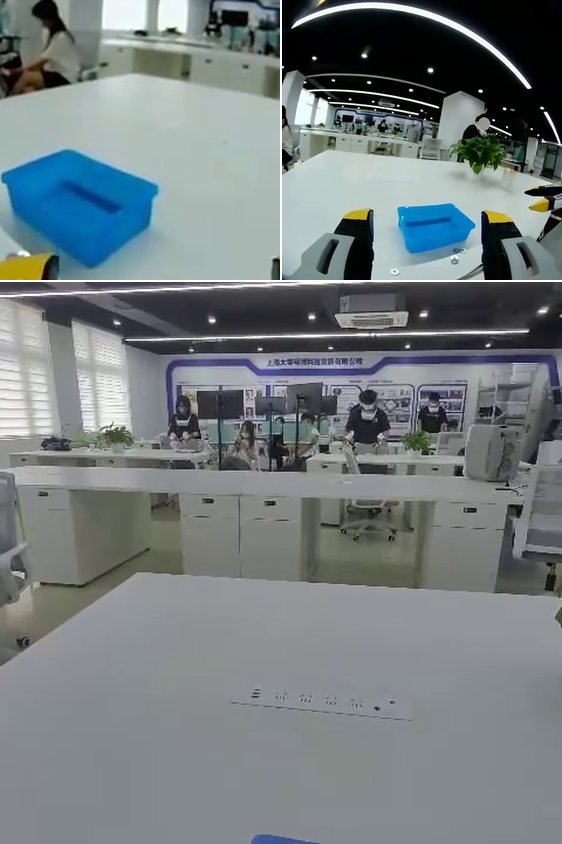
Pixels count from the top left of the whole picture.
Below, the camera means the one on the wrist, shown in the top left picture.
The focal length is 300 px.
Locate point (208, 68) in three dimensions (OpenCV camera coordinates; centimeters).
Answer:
(68.1, -72.3, 285.8)

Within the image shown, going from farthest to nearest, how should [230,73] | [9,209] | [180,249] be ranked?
1. [230,73]
2. [9,209]
3. [180,249]

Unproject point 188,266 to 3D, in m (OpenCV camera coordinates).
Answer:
(0.050, 0.137, 0.295)

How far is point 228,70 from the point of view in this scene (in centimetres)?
272.1

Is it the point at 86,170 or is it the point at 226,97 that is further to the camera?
the point at 226,97

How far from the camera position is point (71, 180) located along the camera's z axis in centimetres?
43.6

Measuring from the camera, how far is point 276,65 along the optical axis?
2594mm

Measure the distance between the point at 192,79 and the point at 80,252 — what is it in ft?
9.44

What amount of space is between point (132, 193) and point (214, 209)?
12.0 cm

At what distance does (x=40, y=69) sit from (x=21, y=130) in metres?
1.74

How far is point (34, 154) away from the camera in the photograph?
0.53 m

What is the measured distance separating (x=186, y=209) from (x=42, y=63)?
2110 mm

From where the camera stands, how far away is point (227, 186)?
453mm

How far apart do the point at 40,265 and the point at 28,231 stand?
0.26 m

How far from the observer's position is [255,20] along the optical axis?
4.98 m

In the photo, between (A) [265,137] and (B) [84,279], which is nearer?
(B) [84,279]

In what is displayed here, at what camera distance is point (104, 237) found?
0.28 meters

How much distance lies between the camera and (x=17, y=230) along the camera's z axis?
332 mm

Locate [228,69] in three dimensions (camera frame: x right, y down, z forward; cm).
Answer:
(86.1, -68.2, 271.8)

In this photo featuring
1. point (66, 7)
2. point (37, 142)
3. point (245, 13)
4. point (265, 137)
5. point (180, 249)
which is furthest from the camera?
point (245, 13)

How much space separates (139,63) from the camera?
341.5 centimetres

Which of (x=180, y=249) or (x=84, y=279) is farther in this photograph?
(x=180, y=249)

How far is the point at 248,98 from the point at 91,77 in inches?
65.38
